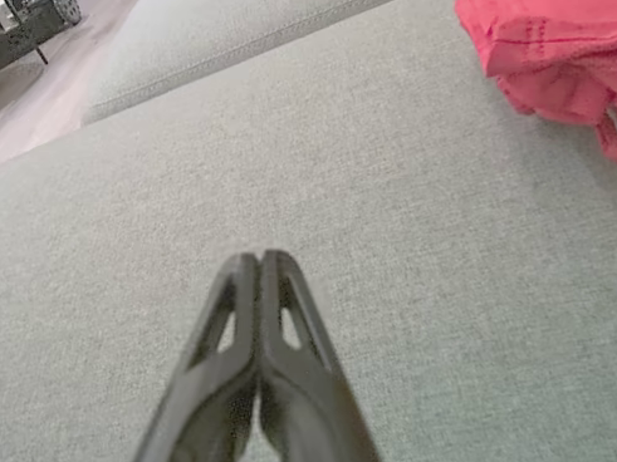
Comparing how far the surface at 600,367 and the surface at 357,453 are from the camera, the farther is the surface at 600,367.
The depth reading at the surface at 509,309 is 23 cm.
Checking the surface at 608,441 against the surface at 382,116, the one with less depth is the surface at 608,441.
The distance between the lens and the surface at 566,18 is 23 cm.
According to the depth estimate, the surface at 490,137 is 29 cm from the camera.
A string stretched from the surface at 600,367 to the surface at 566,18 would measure 12 cm.
